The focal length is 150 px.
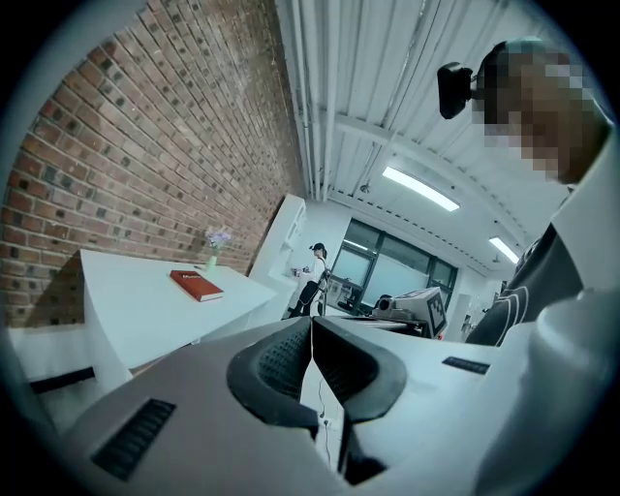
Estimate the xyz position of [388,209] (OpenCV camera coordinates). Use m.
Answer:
(1.895, -0.873, 3.230)

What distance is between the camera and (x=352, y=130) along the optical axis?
1.50 metres

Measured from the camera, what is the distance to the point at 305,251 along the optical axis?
10.760 feet

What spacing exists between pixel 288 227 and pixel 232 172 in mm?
1109

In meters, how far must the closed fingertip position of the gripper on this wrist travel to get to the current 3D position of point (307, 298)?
2.41

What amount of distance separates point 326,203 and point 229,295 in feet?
10.19

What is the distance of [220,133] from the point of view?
0.74m

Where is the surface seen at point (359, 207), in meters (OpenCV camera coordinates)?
(1.198, -0.922, 3.375)

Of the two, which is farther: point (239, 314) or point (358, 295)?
point (358, 295)

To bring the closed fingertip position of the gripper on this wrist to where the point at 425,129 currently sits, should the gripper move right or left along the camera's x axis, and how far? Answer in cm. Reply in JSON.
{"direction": "right", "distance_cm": 136.4}

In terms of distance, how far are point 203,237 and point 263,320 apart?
1403 millimetres

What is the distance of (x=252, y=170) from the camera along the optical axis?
125.9 cm

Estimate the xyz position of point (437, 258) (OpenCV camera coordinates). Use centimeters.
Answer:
(367.3, 35.7, 344.7)

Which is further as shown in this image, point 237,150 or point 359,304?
point 359,304

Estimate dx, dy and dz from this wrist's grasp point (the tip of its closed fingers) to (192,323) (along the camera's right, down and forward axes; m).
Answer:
(-0.438, 0.229, 0.301)

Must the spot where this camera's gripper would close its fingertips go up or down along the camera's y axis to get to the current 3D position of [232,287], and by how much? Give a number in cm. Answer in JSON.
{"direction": "down", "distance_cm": 24.8}

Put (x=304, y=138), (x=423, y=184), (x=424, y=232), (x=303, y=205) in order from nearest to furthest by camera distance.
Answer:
(x=423, y=184) < (x=304, y=138) < (x=303, y=205) < (x=424, y=232)

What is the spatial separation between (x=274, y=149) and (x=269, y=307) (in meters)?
1.99

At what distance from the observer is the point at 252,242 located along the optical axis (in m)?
1.86

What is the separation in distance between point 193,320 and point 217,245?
27.43 inches

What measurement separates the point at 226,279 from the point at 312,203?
111.09 inches

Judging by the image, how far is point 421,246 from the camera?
342.8 cm

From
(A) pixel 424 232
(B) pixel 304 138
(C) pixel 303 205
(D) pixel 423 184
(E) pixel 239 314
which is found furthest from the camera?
(A) pixel 424 232

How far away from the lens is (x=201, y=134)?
2.038 ft

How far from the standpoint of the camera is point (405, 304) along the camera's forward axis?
0.19 m

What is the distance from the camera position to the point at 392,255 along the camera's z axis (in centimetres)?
352.6

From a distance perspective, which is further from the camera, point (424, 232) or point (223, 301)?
point (424, 232)
